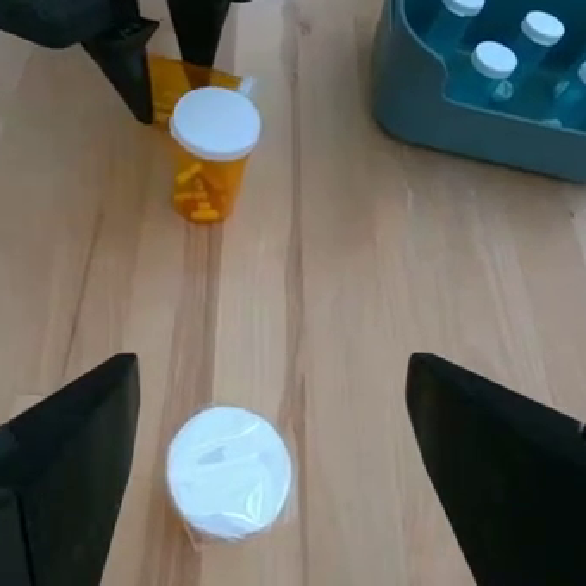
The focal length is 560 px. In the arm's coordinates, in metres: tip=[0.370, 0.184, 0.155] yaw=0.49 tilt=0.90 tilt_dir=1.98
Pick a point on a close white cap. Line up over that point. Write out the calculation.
Close white cap: pixel (218, 119)
Where the gripper would land: (218, 474)
Error right in the picture: about -0.001 m
Error up in the picture: about 0.170 m
Picture right, in the arm's axes = (cos(yaw), sin(yaw)) = (cos(0.49), sin(0.49)) = (0.882, 0.471)
Picture up, in the arm's axes = (-sin(yaw), cos(yaw)) = (-0.471, 0.882)
Move = error right * picture right + error up * picture up = -0.001 * (0.882, 0.471) + 0.170 * (-0.471, 0.882) = (-0.081, 0.149) m
New position = tip + move = (0.370, 0.184) + (-0.081, 0.149) = (0.289, 0.333) m
Distance to move = sqrt((-0.081)^2 + 0.149^2) = 0.170 m
Lined up to begin with (within 0.02 m)? 0.170 >= 0.02, so no
